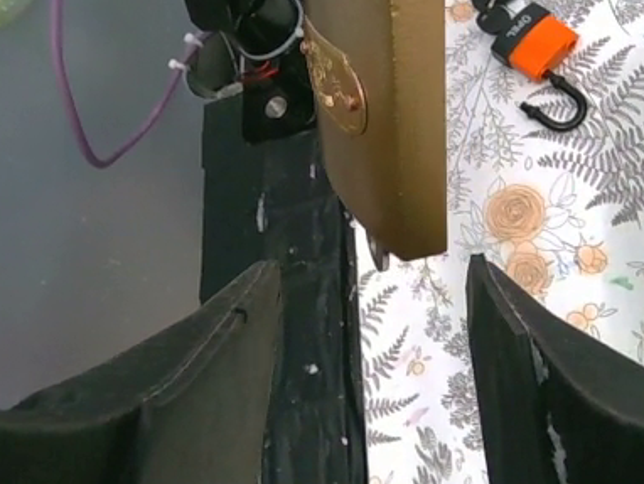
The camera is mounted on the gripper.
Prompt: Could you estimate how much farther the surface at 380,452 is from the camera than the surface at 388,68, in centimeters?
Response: Looks like 31.6 cm.

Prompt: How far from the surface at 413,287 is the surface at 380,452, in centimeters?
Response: Somewhere around 10.4 cm.

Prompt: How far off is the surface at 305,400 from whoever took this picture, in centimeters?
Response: 44.9 cm from the camera.

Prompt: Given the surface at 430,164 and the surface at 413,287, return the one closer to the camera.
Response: The surface at 430,164 sits closer.

